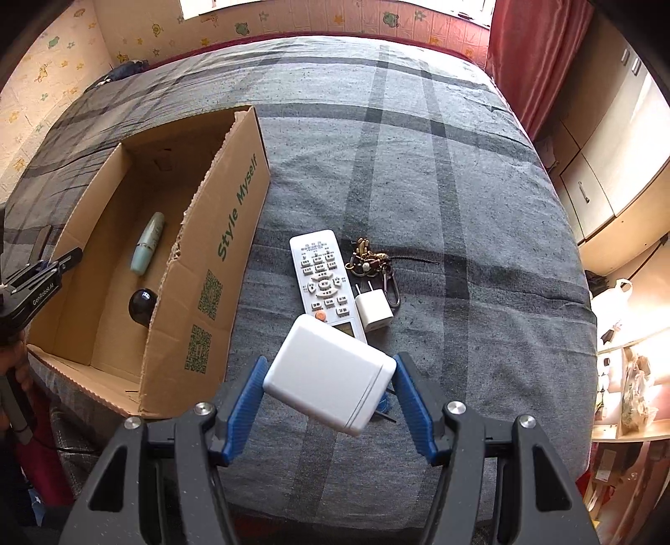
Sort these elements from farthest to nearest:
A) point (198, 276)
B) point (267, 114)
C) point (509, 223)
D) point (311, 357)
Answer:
point (267, 114)
point (509, 223)
point (198, 276)
point (311, 357)

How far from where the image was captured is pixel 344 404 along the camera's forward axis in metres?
0.098

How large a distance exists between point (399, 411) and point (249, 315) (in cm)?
16.8

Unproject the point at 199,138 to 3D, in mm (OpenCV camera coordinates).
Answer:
(-159, -185, 243)

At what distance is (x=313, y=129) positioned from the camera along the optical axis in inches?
13.91

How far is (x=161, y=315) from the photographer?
12.8 cm

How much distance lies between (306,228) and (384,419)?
21.1 centimetres

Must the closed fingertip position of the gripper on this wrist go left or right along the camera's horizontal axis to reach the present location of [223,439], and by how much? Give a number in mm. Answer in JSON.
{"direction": "left", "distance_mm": 34}

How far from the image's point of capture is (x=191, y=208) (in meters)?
0.151

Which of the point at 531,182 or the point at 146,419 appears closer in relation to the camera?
the point at 146,419

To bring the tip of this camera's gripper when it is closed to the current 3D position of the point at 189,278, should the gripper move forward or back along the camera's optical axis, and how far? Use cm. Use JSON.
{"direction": "forward", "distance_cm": 2.7}

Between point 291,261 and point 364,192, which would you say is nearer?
point 291,261

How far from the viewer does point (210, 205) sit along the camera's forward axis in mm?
173

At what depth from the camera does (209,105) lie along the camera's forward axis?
15.97 inches

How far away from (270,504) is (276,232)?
28.5 cm

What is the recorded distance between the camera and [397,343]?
0.233m

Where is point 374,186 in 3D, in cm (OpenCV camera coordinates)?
(5.6, -13.1, 30.4)

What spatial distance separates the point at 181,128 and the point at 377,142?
0.276 m

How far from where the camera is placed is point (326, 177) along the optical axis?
30.8 centimetres

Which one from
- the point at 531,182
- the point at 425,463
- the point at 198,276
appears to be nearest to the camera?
the point at 198,276

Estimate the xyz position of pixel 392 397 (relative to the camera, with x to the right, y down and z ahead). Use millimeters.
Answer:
(56, 96, 214)

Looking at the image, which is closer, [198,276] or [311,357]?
[311,357]

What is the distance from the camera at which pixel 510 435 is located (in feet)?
0.201

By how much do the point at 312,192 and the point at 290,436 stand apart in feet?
0.872

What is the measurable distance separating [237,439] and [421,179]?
0.345 meters

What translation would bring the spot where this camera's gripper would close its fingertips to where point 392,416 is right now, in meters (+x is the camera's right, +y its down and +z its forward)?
(0.055, 0.075, 0.077)

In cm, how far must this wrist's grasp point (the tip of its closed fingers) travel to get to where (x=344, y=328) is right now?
10.1
